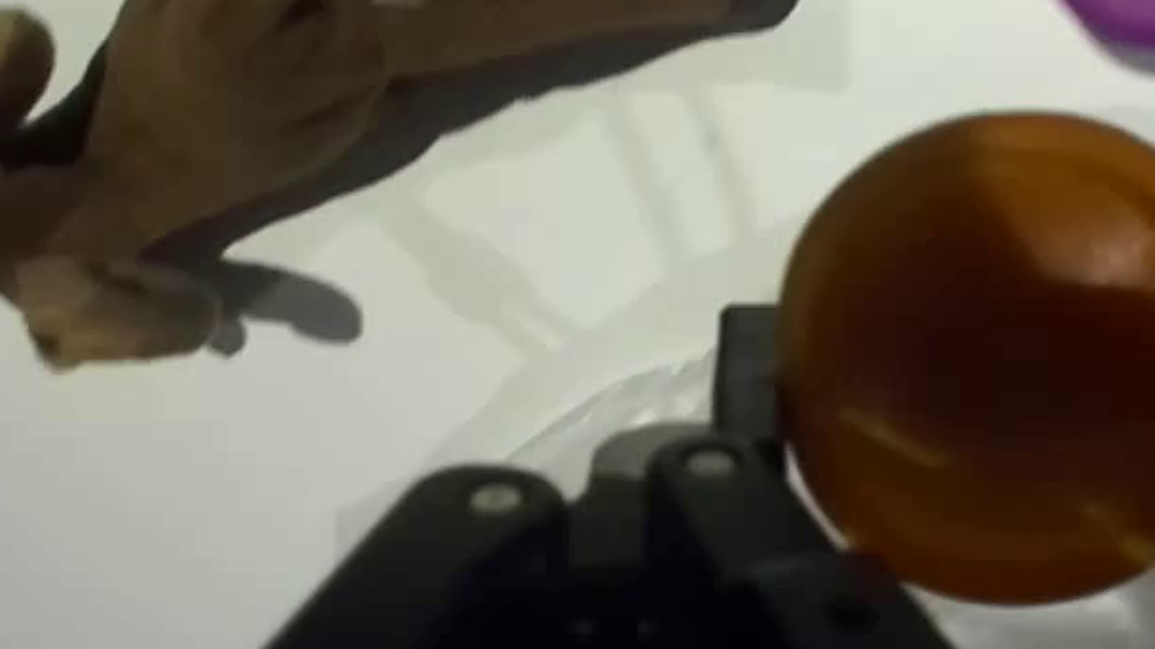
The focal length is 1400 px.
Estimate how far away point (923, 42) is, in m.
0.325
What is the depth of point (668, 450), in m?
0.129
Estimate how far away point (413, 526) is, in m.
0.114
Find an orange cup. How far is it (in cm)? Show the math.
Pixel: (1022, 294)
Edges: (1021, 115), (1021, 602)
Span in pixels = 602 − 115 = 487 px
True span ≈ 5.1 cm
Distance from the camera = focal length × true span / span in pixels = 1400 × 5.1 / 487 = 14.7 cm
